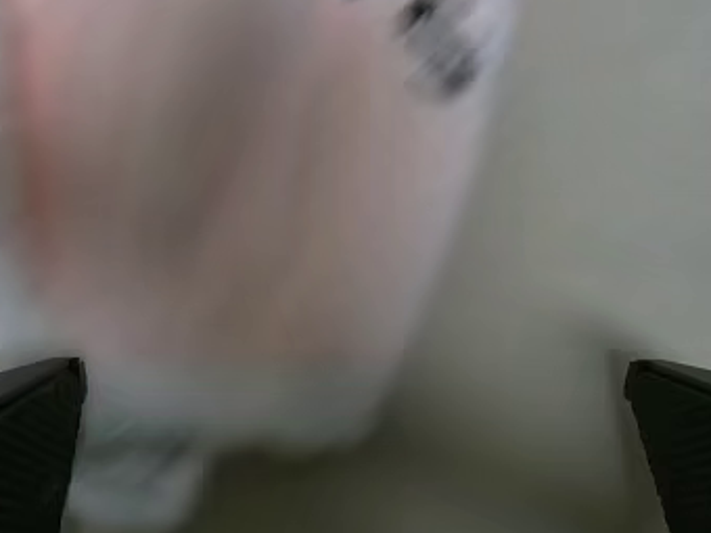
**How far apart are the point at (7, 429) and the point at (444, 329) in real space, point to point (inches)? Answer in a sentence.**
The distance from the point at (7, 429) to the point at (444, 329) is 2.3 in.

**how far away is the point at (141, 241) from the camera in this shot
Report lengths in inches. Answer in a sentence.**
The point at (141, 241) appears at a camera distance of 3.9 in.

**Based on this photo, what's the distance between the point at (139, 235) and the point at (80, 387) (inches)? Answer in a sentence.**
The point at (139, 235) and the point at (80, 387) are 0.8 in apart.

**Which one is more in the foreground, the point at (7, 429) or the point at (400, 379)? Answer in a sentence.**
The nearer to the camera, of the point at (7, 429) and the point at (400, 379), is the point at (7, 429).

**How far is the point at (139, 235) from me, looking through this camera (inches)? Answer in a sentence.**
Along the camera's viewing axis, the point at (139, 235) is 3.9 in out.

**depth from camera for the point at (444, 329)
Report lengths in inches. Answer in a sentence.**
The photo places the point at (444, 329) at a depth of 4.4 in.

